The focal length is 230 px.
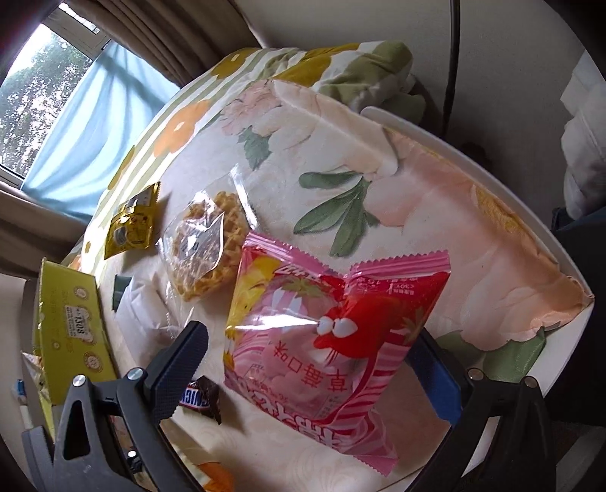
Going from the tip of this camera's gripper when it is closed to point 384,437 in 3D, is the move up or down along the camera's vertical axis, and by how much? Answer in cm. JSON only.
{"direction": "down", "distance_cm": 4.1}

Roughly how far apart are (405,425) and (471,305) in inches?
3.13

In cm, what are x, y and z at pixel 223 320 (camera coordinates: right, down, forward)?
(-6.2, 4.8, 16.7)

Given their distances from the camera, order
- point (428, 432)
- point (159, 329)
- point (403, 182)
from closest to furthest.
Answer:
point (428, 432) → point (403, 182) → point (159, 329)

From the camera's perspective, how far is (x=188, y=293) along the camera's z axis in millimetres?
158

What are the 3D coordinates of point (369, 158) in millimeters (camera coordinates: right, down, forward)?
(48, -73, 154)

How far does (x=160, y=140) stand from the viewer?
2.258ft

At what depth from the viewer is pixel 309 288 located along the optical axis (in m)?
0.09

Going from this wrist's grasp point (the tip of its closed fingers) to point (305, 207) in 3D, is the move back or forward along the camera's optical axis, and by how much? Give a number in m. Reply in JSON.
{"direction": "forward", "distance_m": 0.035}

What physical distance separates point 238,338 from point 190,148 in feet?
0.90

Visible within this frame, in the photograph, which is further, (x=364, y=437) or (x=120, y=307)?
(x=120, y=307)

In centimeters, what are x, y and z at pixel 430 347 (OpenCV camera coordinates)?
(5.4, 3.8, 8.2)

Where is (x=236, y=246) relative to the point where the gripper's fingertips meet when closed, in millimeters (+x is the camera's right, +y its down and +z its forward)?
(-47, -44, 24)

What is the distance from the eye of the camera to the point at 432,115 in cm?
46.9

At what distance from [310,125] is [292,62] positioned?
1.834 ft

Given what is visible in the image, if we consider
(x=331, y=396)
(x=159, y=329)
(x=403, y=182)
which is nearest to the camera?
(x=331, y=396)

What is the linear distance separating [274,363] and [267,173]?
158 millimetres

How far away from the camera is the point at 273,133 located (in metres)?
0.20

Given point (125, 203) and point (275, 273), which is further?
point (125, 203)

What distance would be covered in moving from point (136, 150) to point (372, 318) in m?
1.16

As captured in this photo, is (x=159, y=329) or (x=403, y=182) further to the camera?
(x=159, y=329)

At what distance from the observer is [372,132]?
5.41 inches

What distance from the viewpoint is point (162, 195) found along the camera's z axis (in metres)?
0.25

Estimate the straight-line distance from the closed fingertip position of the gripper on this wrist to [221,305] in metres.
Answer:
0.08

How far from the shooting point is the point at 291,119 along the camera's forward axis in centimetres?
19.7

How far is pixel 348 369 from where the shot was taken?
0.221 ft

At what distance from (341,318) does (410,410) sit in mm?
87
